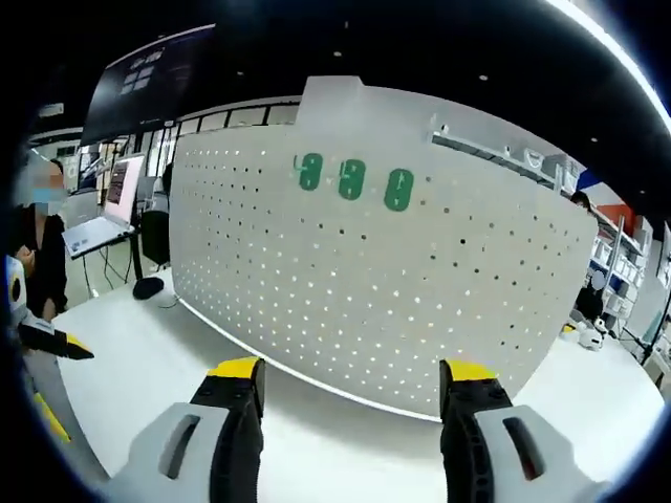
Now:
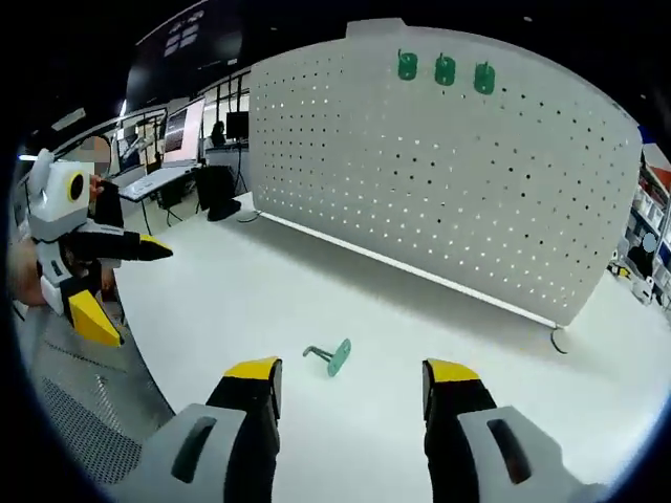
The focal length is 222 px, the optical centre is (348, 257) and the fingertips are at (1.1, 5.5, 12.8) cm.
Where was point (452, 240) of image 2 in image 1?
[372, 356]
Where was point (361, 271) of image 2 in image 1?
[275, 387]
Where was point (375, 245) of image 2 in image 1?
[291, 357]
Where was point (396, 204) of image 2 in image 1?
[311, 317]
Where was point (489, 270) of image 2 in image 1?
[412, 384]
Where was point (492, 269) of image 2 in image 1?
[415, 383]
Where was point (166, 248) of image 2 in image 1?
[87, 351]
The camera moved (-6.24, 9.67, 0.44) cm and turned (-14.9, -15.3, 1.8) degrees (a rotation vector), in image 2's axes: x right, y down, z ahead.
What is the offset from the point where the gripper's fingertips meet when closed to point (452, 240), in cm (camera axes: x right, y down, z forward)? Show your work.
Match in image 1: (372, 356)
Lens distortion: too large to triangulate
Depth ≈ 29.4 cm
Right of the camera ≈ 14.9 cm
Down from the camera ≈ -2.5 cm
From the fingertips = (right, down, depth) - fingertips = (14.9, -2.5, 29.4) - (1.1, 5.5, 12.8) = (13.8, -8.0, 16.6) cm
Is that point where the fingertips would close? no
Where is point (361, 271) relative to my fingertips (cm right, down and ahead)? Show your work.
Match in image 1: (275, 387)
Lens distortion: too large to triangulate
Depth ≈ 35.0 cm
Right of the camera = (x - centre x) × depth / focal length = (361 - 348) × 35.0 / 222 = 2.0 cm
Down from the camera = (y - centre y) × depth / focal length = (271 - 257) × 35.0 / 222 = 2.2 cm
From the fingertips = (right, down, depth) - fingertips = (2.0, 2.2, 35.0) - (1.1, 5.5, 12.8) = (0.9, -3.3, 22.2) cm
Is that point where the fingertips would close? no
